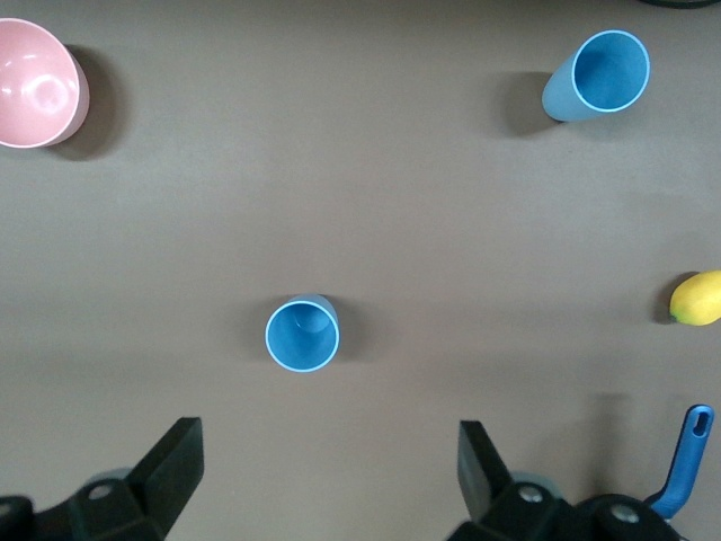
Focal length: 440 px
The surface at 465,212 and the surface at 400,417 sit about 28.5 centimetres from each other.
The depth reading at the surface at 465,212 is 54.8 centimetres.
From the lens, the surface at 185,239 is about 55.1 centimetres away.
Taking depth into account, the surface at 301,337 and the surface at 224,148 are 25.3 centimetres apart.
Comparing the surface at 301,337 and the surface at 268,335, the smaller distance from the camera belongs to the surface at 268,335.
